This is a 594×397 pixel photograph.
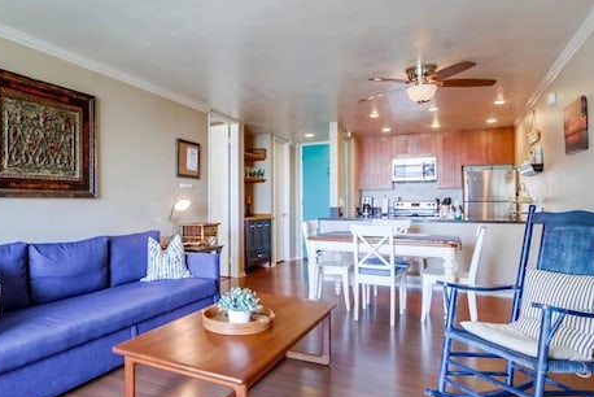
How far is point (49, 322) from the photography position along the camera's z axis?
2155 millimetres

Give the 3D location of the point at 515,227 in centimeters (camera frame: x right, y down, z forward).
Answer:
(241, 32, 485)

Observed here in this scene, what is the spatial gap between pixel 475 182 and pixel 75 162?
5.88m

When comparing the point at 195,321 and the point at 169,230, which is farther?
the point at 169,230

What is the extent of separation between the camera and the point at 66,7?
2345 mm

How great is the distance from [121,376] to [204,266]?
1.24 m

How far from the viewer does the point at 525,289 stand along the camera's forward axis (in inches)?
99.6

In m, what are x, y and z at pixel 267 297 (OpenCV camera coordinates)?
(-0.21, 0.69, 2.85)

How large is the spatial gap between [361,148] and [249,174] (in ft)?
7.21

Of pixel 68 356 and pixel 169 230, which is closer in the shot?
pixel 68 356

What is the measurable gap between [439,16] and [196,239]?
3.05 m

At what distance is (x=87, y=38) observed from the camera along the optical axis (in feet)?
9.24

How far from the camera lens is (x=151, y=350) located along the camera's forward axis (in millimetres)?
1845

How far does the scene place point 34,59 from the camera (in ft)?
9.32

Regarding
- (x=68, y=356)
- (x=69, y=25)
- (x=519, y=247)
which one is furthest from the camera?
(x=519, y=247)

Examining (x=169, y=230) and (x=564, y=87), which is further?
(x=169, y=230)

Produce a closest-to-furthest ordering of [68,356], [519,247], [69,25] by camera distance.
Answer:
[68,356] → [69,25] → [519,247]

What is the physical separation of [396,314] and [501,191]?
12.0 feet

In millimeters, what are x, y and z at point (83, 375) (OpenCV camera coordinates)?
(-1233, 1022, 2255)

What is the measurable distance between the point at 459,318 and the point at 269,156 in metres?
3.91

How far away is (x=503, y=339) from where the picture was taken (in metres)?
2.09

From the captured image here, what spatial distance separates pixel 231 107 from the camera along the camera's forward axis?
4.94 metres

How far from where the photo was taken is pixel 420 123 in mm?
6294
